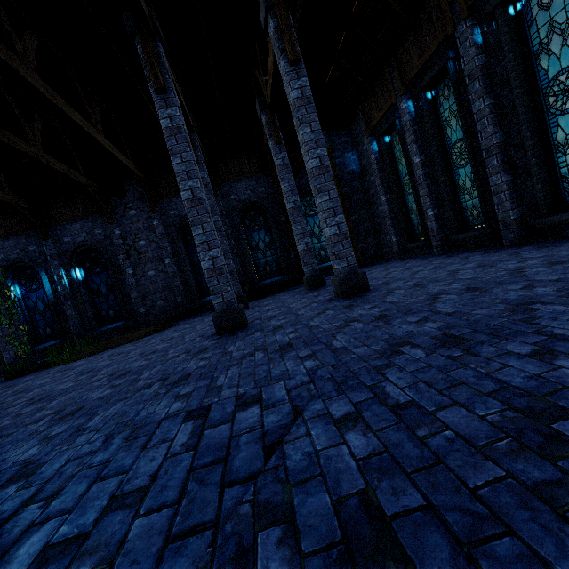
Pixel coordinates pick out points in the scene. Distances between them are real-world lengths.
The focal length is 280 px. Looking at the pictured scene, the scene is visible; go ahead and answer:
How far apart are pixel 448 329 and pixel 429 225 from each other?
8.71 m

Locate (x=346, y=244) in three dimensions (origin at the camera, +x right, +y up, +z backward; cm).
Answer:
(148, 95, -681)

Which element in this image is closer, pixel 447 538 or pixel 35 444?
pixel 447 538

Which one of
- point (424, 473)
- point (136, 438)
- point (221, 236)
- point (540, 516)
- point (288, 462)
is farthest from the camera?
point (221, 236)

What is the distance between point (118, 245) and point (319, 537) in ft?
49.2

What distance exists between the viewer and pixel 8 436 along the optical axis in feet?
11.8

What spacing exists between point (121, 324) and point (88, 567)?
45.3 ft

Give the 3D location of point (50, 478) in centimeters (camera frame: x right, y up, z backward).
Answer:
(-193, -160, -235)

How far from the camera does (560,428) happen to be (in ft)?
4.52

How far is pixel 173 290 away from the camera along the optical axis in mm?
13906

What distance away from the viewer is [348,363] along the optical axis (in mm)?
2883

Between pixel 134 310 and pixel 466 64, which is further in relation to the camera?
pixel 134 310

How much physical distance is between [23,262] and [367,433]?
55.1 ft

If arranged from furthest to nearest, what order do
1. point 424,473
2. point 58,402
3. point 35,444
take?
point 58,402
point 35,444
point 424,473

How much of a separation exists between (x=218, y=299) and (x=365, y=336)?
393 centimetres

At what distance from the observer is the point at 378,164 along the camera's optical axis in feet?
42.7

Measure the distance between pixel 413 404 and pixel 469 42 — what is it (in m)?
9.30

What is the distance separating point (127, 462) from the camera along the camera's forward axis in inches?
86.8

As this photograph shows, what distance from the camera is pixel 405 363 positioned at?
8.29ft

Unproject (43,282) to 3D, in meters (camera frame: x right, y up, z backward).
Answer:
(-11.06, 0.10, -13.03)

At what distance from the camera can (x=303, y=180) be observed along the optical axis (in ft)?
47.2

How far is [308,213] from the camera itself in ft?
48.8

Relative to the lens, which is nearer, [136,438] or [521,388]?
[521,388]
